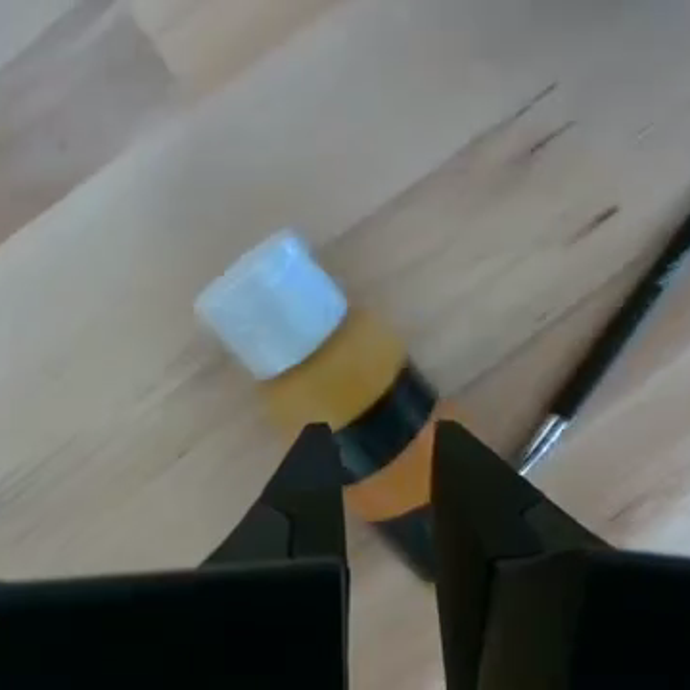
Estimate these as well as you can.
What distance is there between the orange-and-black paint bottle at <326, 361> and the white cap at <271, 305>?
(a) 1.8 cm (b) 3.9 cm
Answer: (a) 1.8 cm
